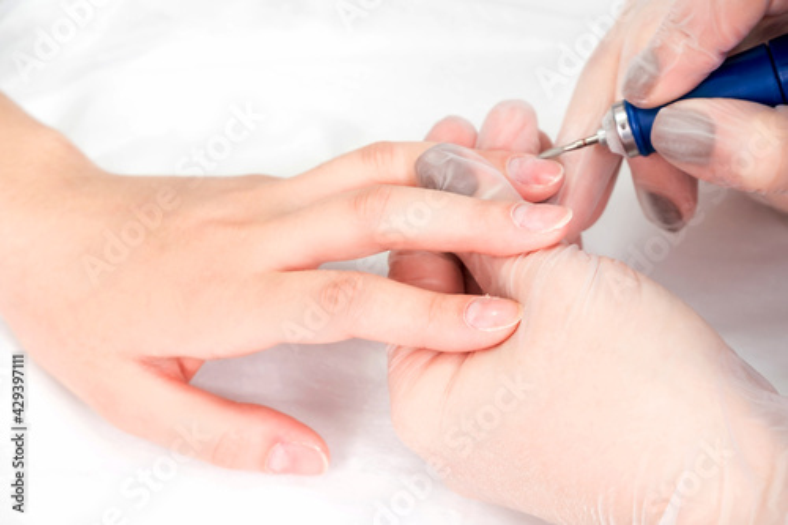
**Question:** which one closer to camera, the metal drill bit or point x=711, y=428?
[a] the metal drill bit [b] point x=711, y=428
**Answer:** b

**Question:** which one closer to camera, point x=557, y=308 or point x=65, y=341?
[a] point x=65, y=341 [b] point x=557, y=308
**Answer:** b

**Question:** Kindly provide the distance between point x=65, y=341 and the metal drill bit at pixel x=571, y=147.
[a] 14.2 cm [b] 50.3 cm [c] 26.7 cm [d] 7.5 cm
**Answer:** a

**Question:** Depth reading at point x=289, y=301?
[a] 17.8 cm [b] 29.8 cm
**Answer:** b

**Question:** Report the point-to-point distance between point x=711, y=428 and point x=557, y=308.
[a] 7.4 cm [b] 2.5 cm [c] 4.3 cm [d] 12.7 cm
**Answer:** c

